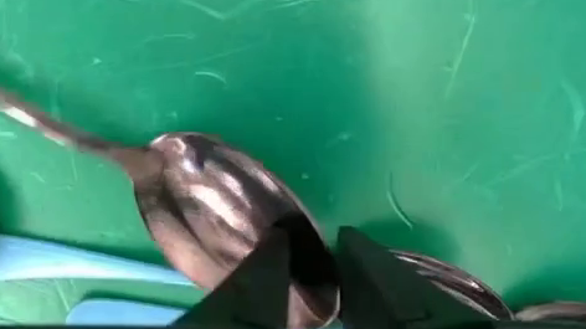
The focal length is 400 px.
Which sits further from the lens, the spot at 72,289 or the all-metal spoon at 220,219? The spot at 72,289, by depth.
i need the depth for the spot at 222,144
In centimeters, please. Its depth is about 10.7 centimeters.
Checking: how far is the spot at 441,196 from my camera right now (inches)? Roughly 4.9 inches.
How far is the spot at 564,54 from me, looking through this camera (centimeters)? It's roughly 11.1 centimeters from the lens.
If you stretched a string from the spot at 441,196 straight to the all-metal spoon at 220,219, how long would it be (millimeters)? I'd say 66 millimeters.
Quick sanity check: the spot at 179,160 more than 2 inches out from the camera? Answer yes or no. Yes
